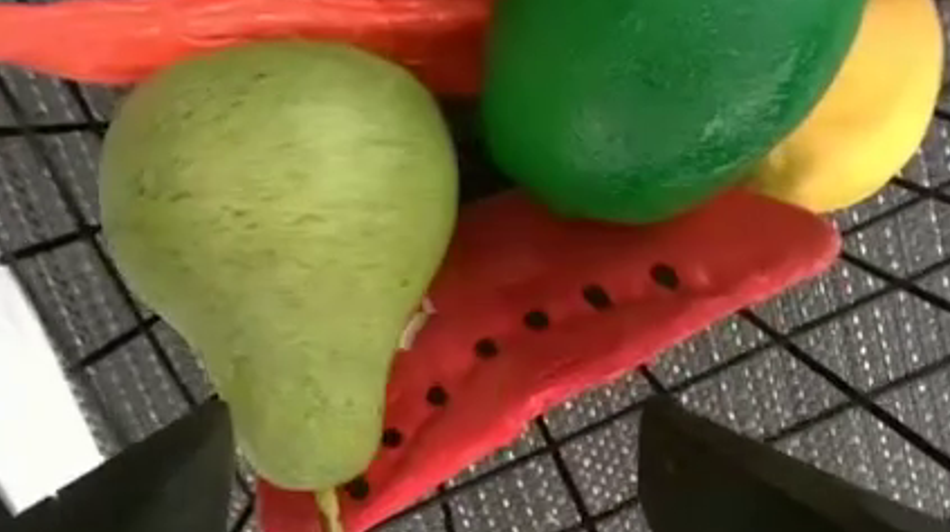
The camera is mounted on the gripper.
**Give the two-axis move, ignoring depth, that centers the gripper on the pear.
[1] 0.029m to the right and 0.022m up
[2] 0.029m to the left and 0.022m up
[3] 0.029m to the left and 0.022m down
[4] 0.029m to the right and 0.022m down**
2

**how much further does the gripper need to advance to be level with the pear
[1] 0.015m
[2] 0.028m**
2

**Say how far the tool tip is from the red seeded slice.
[1] 0.033m
[2] 0.063m**
2

